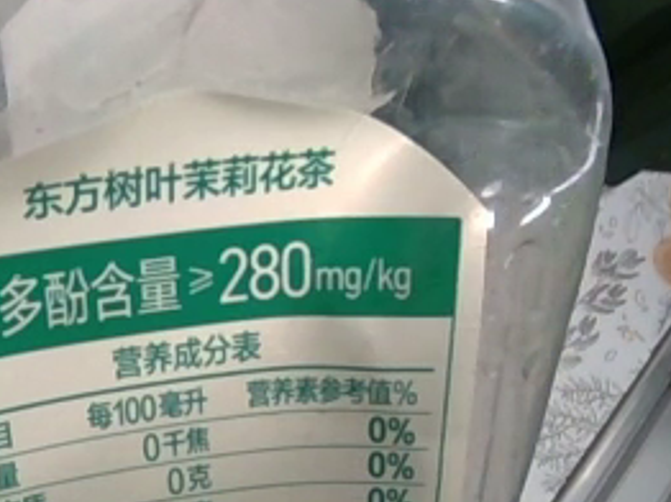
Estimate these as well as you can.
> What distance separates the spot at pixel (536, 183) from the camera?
~0.078 m.
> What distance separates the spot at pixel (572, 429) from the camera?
~0.490 m.
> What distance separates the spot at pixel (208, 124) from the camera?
~0.067 m.
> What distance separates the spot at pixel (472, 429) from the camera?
~0.081 m.
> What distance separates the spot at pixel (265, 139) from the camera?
~0.069 m.
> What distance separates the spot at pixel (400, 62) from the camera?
~0.072 m.
